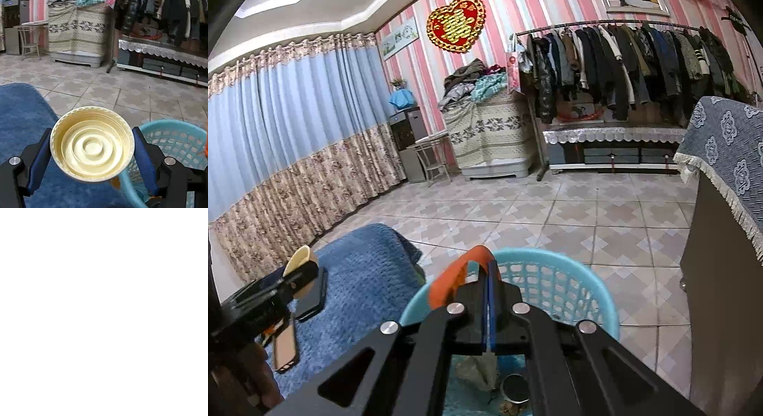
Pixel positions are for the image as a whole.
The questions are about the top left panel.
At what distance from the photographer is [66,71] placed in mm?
1819

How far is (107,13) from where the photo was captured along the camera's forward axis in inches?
65.54

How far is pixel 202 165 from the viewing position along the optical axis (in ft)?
1.000

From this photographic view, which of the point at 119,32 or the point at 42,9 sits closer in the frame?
the point at 119,32

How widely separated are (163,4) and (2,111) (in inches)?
68.29

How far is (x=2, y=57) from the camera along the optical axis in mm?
2188

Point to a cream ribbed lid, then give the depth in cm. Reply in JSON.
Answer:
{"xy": [92, 145], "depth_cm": 11.0}

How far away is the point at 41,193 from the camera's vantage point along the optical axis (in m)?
0.174

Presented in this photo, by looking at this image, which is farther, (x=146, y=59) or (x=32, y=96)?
(x=146, y=59)

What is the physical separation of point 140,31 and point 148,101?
1172mm

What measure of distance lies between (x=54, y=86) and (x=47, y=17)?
1.517 m

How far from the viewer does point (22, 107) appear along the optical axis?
1.040 ft

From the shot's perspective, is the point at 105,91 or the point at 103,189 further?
the point at 105,91

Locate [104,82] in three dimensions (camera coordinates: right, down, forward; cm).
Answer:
(0.9, -23.5, 166.3)

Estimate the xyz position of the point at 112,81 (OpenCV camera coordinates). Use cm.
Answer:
(9.1, -24.0, 168.2)

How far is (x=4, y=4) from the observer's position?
188.3cm

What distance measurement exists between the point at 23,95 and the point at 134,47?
1.698 meters

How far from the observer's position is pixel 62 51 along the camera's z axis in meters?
1.940
